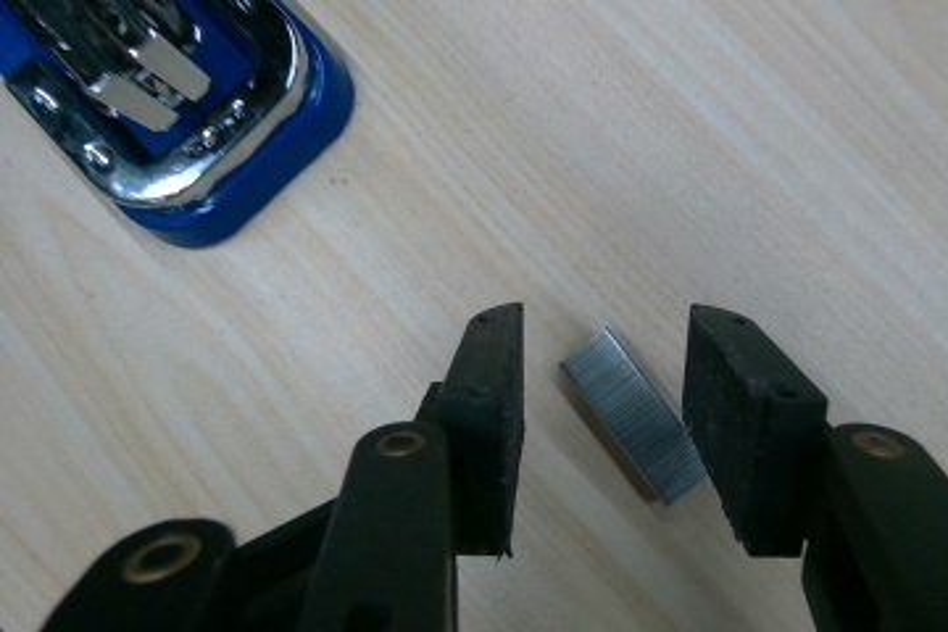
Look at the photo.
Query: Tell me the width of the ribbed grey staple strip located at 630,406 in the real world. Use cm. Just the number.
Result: 1.3
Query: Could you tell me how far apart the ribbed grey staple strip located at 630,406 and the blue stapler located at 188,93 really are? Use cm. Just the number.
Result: 10.1
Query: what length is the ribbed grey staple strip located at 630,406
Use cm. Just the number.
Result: 3.4
